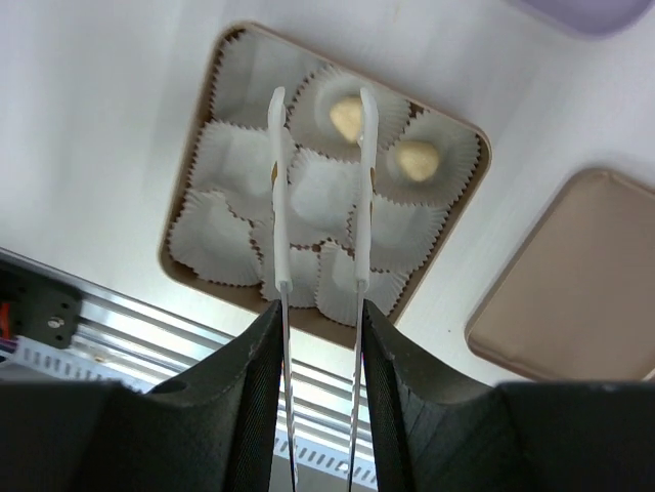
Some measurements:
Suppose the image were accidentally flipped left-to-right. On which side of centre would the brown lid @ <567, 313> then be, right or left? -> Left
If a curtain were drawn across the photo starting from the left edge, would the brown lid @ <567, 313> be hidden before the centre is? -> No
